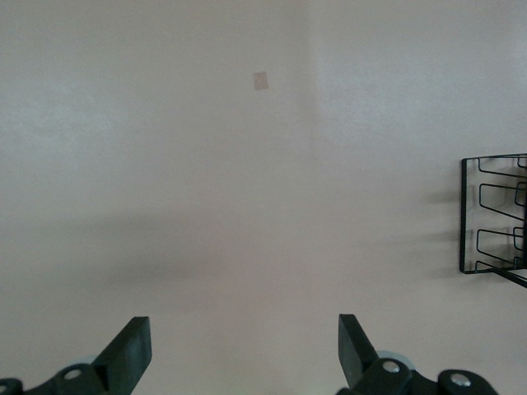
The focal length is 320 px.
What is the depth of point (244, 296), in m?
0.619
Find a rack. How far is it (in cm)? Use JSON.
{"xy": [492, 232], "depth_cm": 61.8}
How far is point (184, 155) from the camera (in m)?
0.575
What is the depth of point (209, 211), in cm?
59.2
